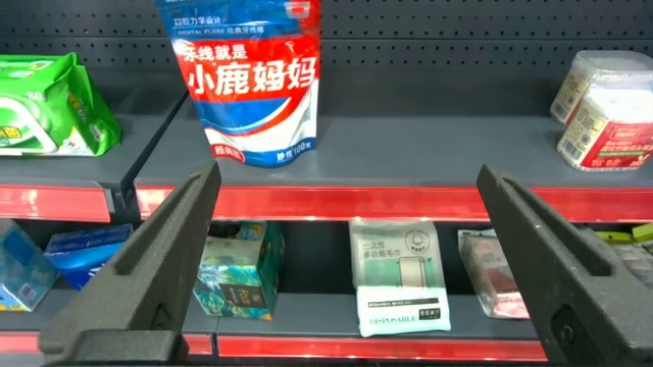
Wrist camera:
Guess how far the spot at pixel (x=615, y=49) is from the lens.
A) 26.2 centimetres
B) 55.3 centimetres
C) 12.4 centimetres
B
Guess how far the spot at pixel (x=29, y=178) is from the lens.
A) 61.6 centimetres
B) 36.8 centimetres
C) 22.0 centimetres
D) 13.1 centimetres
B
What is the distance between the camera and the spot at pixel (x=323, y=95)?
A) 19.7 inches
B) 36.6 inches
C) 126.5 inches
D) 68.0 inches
A
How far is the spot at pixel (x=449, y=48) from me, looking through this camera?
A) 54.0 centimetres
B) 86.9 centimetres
A
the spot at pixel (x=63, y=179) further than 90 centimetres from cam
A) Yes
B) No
B
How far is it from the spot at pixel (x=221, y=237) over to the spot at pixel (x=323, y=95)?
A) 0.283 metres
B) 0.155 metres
A
